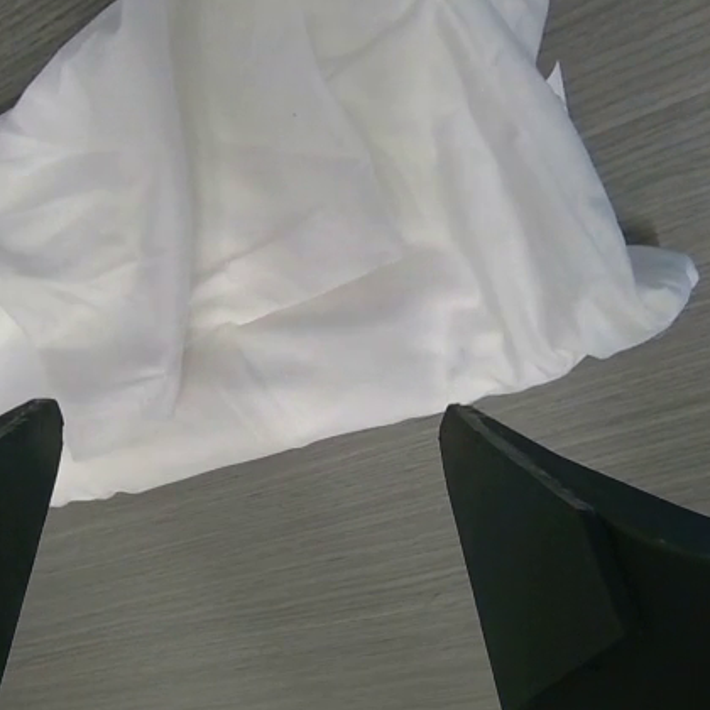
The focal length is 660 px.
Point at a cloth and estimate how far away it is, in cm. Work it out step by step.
Location: (293, 207)
Edges: (104, 12), (223, 463)
Size in pixels = sqrt((223 - 104)^2 + (463 - 12)^2) = 466 px
Actual size ≈ 14.9 cm
Distance = focal length * actual size / size in pixels = 660 * 14.9 / 466 = 21.1 cm
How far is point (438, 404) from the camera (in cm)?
21.8
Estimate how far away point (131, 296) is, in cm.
21.7
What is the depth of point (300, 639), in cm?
31.1
